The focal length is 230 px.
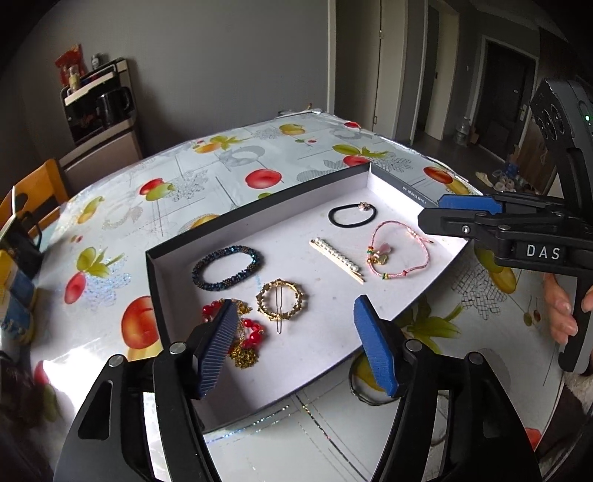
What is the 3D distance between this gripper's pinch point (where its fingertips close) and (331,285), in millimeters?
81

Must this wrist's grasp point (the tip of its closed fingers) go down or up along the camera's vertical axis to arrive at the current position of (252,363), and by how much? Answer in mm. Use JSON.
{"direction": "down", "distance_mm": 57}

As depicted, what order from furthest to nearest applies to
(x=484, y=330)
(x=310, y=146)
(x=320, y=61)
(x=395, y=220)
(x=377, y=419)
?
(x=320, y=61) > (x=310, y=146) > (x=395, y=220) > (x=484, y=330) > (x=377, y=419)

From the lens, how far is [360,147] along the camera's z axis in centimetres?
42.0

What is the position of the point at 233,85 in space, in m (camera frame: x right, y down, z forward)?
(-0.375, -0.948, 1.069)

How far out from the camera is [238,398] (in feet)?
0.45

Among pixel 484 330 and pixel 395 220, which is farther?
pixel 395 220

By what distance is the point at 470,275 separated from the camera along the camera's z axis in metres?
0.20

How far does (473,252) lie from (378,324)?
0.768ft

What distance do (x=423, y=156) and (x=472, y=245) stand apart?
0.25 meters

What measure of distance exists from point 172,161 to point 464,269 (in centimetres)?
54.4

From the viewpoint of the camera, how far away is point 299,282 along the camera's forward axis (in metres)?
0.21

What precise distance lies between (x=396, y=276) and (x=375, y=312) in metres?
0.12

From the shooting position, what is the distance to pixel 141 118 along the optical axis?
896mm

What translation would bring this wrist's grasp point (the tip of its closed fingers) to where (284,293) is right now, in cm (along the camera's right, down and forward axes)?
(-1.1, 0.8, 7.0)

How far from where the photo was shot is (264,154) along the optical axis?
0.40 metres

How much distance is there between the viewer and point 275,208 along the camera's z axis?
0.816ft

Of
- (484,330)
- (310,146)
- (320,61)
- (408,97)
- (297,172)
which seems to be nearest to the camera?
(484,330)

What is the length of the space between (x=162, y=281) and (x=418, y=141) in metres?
3.03

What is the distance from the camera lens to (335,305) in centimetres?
19.1

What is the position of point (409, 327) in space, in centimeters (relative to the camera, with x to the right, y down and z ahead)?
(9.9, 7.2, 17.5)

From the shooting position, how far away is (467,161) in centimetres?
210.6

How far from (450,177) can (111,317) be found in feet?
1.85

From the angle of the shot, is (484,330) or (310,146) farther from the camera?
(310,146)

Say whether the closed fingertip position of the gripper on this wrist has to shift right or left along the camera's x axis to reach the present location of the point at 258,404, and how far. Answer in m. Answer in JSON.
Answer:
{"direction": "left", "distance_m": 0.028}

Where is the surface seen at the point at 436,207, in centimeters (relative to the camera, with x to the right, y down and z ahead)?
(15.9, -4.4, 22.3)

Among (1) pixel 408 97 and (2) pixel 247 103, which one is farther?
(1) pixel 408 97
